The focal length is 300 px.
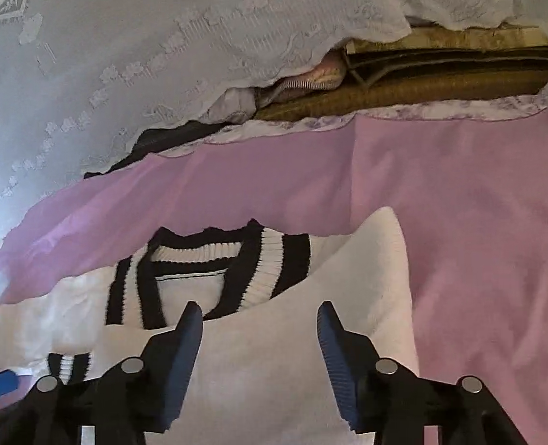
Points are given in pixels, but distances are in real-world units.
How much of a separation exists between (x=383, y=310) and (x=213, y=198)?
24.3cm

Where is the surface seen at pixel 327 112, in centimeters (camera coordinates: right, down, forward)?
(8.8, -17.9, 45.9)

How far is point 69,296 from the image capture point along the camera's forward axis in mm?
303

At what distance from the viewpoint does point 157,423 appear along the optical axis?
5.8 centimetres

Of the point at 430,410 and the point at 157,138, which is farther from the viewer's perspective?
the point at 157,138

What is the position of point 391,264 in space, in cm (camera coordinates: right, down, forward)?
(7.9, 2.7, 18.8)

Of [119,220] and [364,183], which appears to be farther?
[119,220]

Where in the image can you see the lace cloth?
(162, 25)

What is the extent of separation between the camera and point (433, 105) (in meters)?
0.33

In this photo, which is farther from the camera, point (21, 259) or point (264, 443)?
point (21, 259)

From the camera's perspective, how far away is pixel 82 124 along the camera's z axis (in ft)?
1.87

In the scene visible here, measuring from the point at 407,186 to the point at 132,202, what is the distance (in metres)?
0.38

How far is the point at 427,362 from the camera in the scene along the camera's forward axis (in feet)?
0.48

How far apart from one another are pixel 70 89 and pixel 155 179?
367 mm

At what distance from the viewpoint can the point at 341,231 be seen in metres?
0.25

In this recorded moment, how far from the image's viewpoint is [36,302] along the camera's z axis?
12.52 inches

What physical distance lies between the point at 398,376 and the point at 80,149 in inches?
30.42

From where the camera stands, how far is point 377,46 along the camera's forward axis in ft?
1.30

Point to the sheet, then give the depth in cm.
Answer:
(502, 204), 19.9 cm
